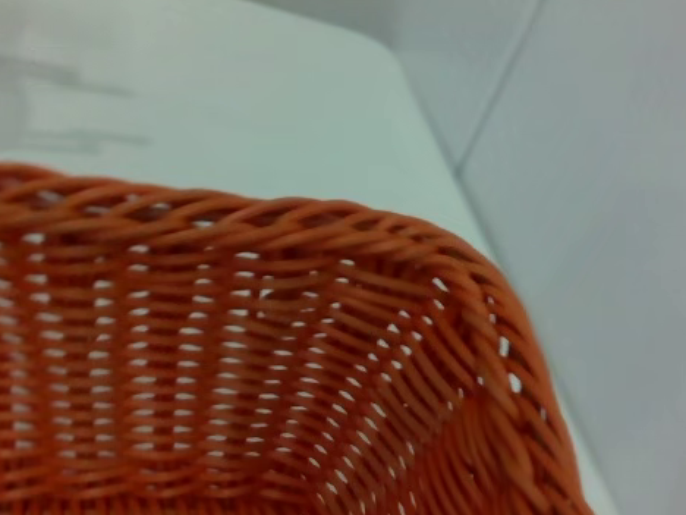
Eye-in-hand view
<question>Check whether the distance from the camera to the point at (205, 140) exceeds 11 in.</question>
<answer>yes</answer>
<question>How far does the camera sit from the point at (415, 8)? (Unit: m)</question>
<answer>Around 0.69 m.</answer>
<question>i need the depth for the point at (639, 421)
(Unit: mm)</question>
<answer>Looks like 373 mm.</answer>
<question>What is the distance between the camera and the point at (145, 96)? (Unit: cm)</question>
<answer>Somewhere near 53 cm.</answer>
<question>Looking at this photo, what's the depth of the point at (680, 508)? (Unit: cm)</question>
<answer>The depth is 34 cm.</answer>
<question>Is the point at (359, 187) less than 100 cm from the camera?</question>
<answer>yes</answer>
